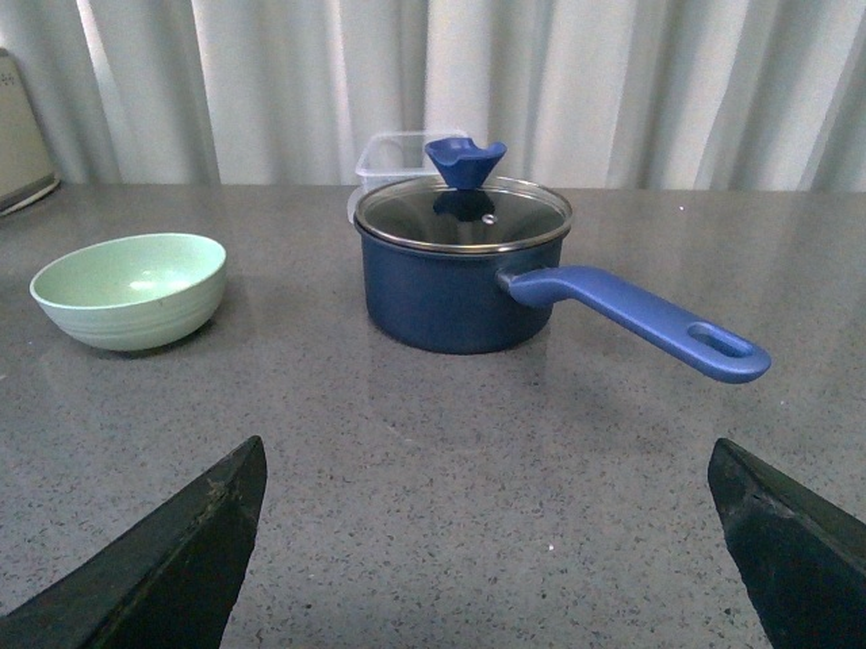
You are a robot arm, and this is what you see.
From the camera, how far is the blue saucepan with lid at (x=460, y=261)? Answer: about 14.3 inches
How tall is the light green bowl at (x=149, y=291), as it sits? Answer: about 2.3 inches
